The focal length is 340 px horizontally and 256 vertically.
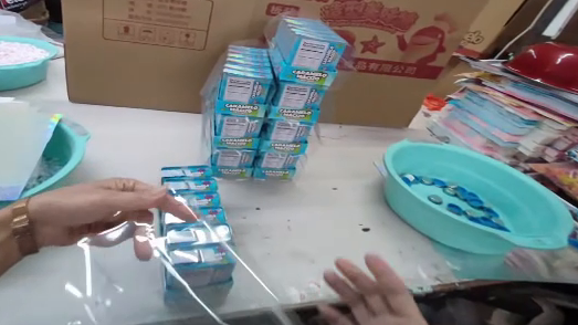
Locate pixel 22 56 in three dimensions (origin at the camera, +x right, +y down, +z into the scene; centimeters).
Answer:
(-76.6, -38.5, 84.0)

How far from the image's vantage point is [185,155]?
779 millimetres

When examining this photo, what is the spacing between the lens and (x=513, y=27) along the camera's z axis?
117.7cm

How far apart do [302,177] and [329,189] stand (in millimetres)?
61

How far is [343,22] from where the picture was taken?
2.496ft

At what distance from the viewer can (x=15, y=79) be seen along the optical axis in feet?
2.556

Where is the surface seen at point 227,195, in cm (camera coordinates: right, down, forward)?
(-12.1, 8.0, 70.1)

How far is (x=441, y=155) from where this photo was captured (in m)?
0.819

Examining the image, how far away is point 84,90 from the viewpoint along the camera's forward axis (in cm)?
77.7

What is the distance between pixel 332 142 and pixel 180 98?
16.97 inches

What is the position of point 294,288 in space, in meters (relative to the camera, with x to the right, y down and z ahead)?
(0.002, 0.221, 0.568)

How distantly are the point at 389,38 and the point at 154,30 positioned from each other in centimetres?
57.1

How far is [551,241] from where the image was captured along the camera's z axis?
2.042ft

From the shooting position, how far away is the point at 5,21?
1258 millimetres

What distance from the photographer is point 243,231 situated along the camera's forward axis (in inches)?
24.65

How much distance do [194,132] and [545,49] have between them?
885mm
